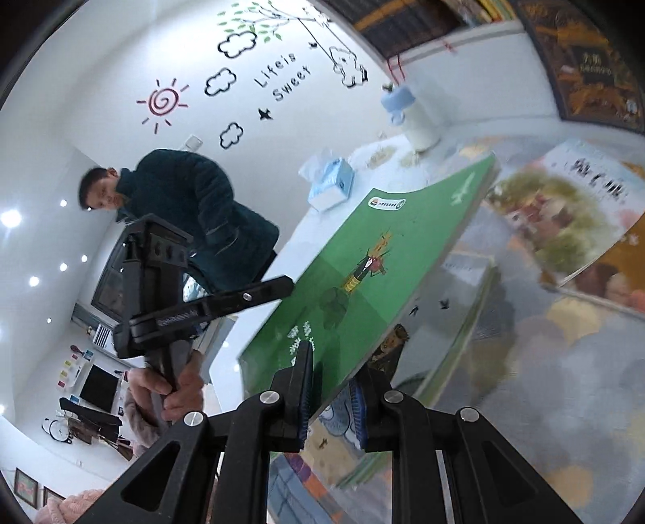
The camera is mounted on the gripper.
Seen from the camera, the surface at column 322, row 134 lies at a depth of 151.2 cm.
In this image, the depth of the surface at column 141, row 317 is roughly 15.1 cm.
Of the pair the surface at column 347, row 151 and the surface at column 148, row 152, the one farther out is the surface at column 347, row 151.
